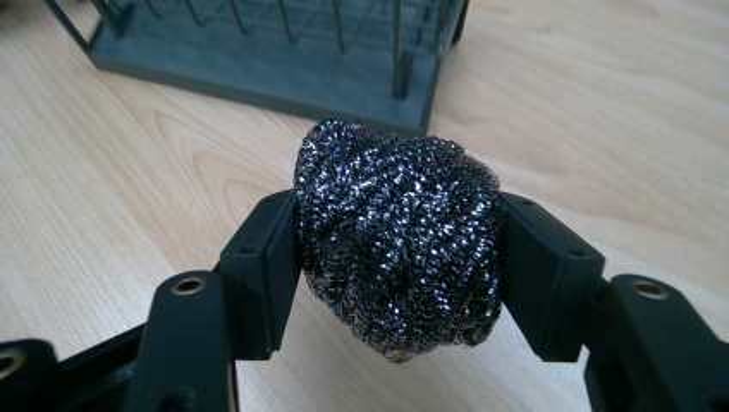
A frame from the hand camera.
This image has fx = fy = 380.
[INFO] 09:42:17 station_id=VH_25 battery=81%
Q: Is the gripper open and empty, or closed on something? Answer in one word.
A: Closed
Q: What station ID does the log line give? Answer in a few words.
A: VH_25
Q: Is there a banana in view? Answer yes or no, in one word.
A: No
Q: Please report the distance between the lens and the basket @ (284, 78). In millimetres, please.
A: I'd say 214 mm.
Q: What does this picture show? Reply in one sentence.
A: A black two-jaw gripper holds a shiny metal scouring pad above a pale wood-grain surface, with part of a dark wire rack or basket behind it.
